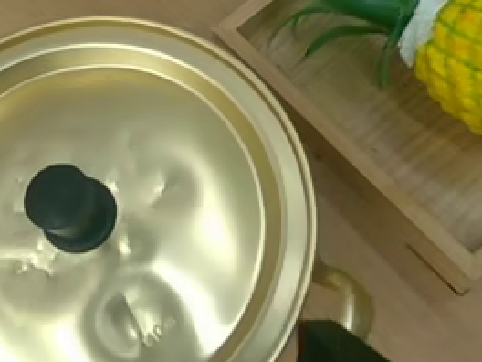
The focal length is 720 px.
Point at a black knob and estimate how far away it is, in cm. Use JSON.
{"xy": [70, 203], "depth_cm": 23.2}
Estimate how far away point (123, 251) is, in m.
0.250
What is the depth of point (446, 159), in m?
0.314
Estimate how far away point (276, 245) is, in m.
0.248
